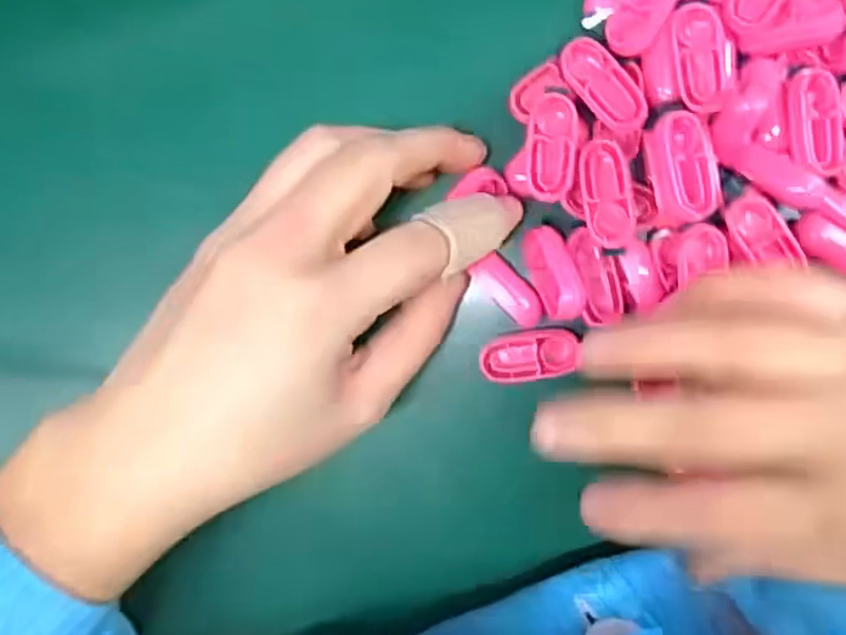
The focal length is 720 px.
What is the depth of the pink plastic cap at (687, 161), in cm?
23.2
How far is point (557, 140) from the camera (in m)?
0.232
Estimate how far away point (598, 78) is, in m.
0.232
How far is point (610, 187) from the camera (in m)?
0.232
